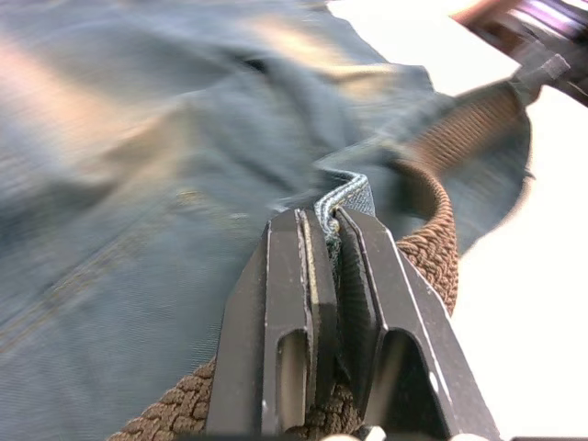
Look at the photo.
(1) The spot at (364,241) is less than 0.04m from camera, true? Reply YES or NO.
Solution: NO
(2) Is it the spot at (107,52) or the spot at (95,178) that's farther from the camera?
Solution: the spot at (107,52)
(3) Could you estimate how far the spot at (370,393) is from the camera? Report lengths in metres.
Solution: 0.061m
